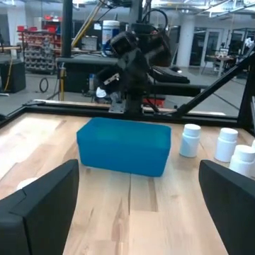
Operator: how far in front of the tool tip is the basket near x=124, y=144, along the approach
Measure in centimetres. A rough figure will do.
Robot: 32 centimetres
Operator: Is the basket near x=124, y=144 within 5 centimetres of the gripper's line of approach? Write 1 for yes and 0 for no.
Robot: 0
